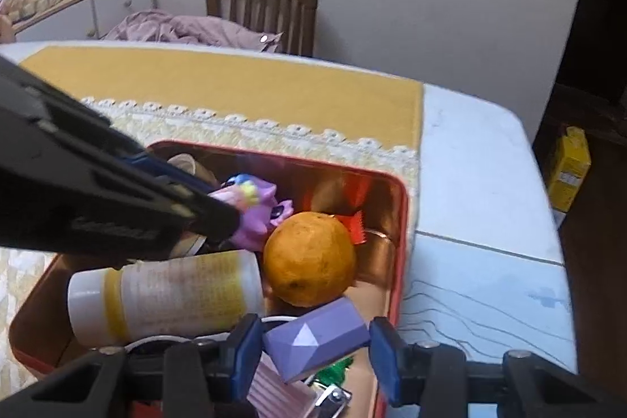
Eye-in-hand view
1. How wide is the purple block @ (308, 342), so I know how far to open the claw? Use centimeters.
approximately 1.9 cm
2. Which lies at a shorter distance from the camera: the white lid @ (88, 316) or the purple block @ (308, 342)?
the purple block
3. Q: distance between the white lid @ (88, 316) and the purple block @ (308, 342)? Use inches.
approximately 5.1 in
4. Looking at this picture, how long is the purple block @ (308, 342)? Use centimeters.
approximately 3.3 cm
